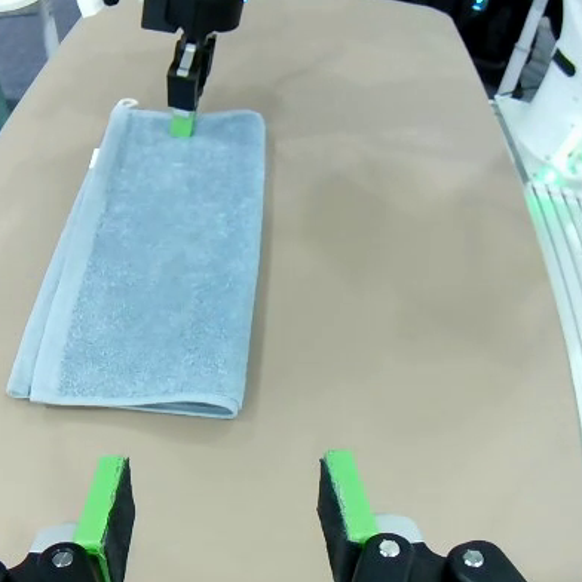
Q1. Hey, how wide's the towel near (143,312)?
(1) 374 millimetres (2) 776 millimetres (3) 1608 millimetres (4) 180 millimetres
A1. (4)

